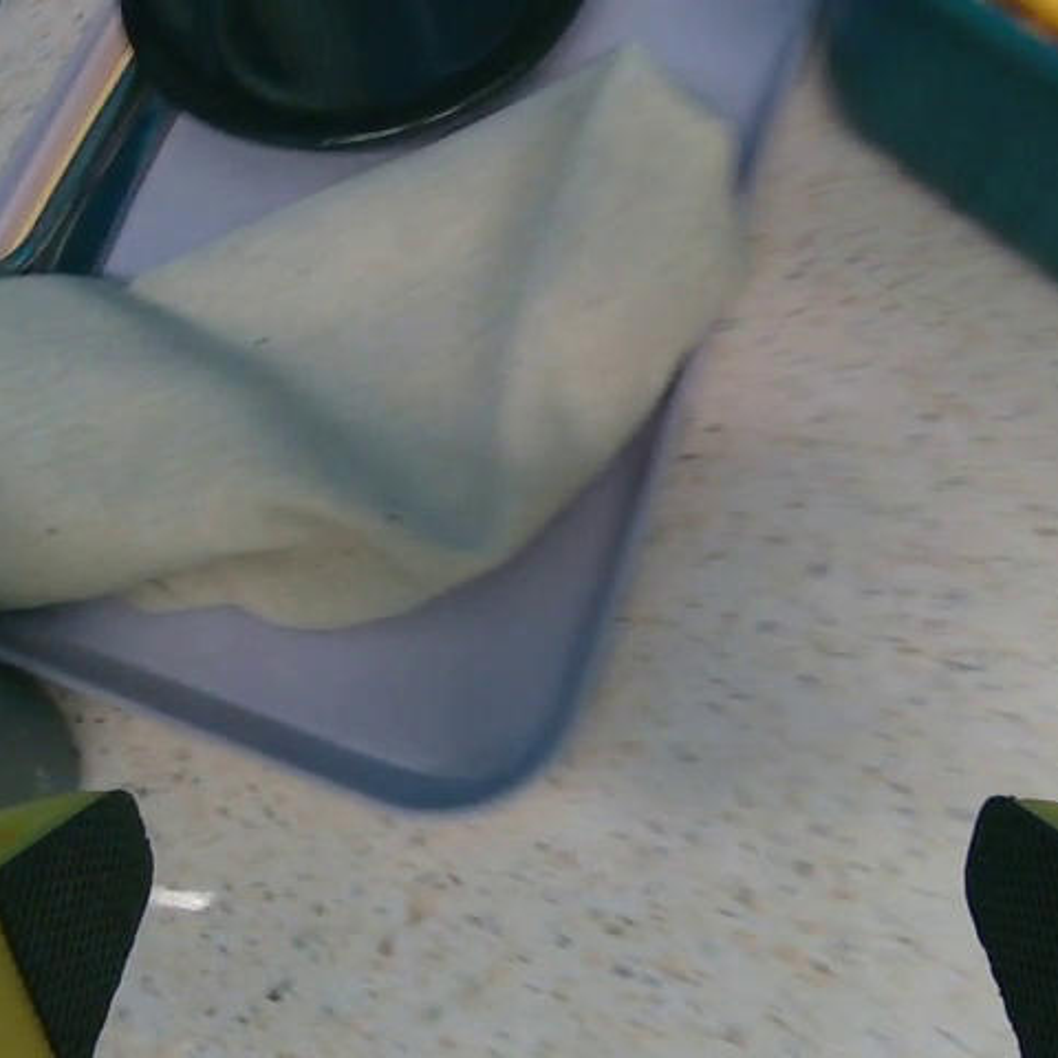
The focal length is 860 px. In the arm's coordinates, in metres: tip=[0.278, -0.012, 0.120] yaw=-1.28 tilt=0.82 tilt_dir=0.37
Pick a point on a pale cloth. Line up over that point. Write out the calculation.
Pale cloth: pixel (347, 419)
Where the gripper would land: (600, 837)
Offset right in the image: about -0.057 m
Offset up in the image: about 0.093 m
Image right, in the arm's axes = (cos(yaw), sin(yaw)) = (cos(-1.28), sin(-1.28)) = (0.287, -0.958)
Image up, in the arm's axes = (-sin(yaw), cos(yaw)) = (0.958, 0.287)
Move = offset right * image right + offset up * image up = -0.057 * (0.287, -0.958) + 0.093 * (0.958, 0.287) = (0.073, 0.081) m
New position = tip + move = (0.278, -0.012) + (0.073, 0.081) = (0.351, 0.069) m
Length of the move = sqrt(0.073^2 + 0.081^2) = 0.109 m
Lined up to begin with (within 0.02 m)? 0.109 >= 0.02, so no
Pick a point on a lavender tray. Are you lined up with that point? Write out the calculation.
Lavender tray: pixel (435, 708)
Where the gripper would land: (600, 837)
Offset right in the image: about -0.038 m
Offset up in the image: about 0.029 m
Image right, in the arm's axes = (cos(yaw), sin(yaw)) = (cos(-1.28), sin(-1.28)) = (0.287, -0.958)
Image up, in the arm's axes = (-sin(yaw), cos(yaw)) = (0.958, 0.287)
Move = offset right * image right + offset up * image up = -0.038 * (0.287, -0.958) + 0.029 * (0.958, 0.287) = (0.017, 0.045) m
New position = tip + move = (0.278, -0.012) + (0.017, 0.045) = (0.295, 0.033) m
Length of the move = sqrt(0.017^2 + 0.045^2) = 0.048 m
Lined up (within 0.02 m)? 0.048 >= 0.02, so no
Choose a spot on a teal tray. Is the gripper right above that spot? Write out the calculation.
Teal tray: pixel (1030, 179)
Where the gripper would land: (600, 837)
Offset right in the image: about 0.103 m
Offset up in the image: about 0.140 m
Image right, in the arm's axes = (cos(yaw), sin(yaw)) = (cos(-1.28), sin(-1.28)) = (0.287, -0.958)
Image up, in the arm's axes = (-sin(yaw), cos(yaw)) = (0.958, 0.287)
Move = offset right * image right + offset up * image up = 0.103 * (0.287, -0.958) + 0.140 * (0.958, 0.287) = (0.164, -0.058) m
New position = tip + move = (0.278, -0.012) + (0.164, -0.058) = (0.442, -0.070) m
Length of the move = sqrt(0.164^2 + (-0.058)^2) = 0.174 m
Lined up (within 0.02 m)? 0.174 >= 0.02, so no
